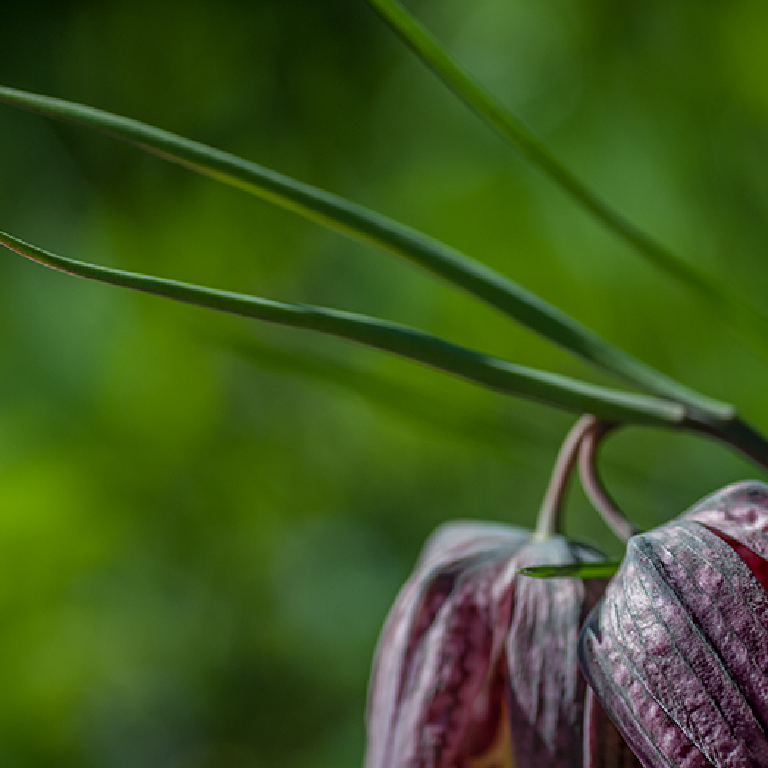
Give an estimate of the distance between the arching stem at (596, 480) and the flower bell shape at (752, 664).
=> 28 millimeters
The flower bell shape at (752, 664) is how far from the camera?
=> 147 millimeters
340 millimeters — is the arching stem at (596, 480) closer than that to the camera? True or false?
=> true
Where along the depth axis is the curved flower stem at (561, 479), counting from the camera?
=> 169 millimeters
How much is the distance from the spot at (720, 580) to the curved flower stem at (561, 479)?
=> 26 millimeters
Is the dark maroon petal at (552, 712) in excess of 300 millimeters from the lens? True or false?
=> false
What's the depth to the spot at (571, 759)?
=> 161 millimeters
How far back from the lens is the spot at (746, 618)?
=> 149 millimeters
